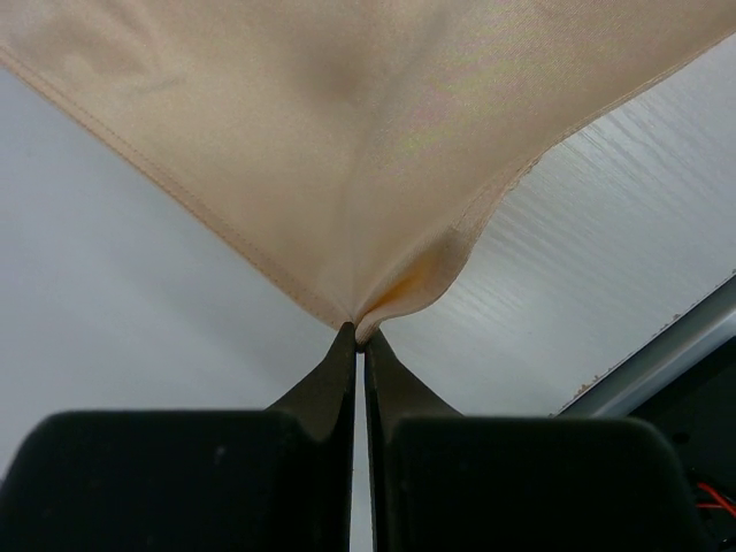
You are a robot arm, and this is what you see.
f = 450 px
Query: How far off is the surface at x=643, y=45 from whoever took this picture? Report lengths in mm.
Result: Around 140 mm.
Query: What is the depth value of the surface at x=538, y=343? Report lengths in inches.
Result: Around 7.6 in.
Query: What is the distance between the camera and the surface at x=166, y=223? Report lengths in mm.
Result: Around 207 mm.
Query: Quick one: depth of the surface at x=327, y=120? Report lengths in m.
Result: Around 0.169 m.
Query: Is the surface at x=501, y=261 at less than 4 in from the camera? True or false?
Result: False.
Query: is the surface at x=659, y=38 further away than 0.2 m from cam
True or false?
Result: False.
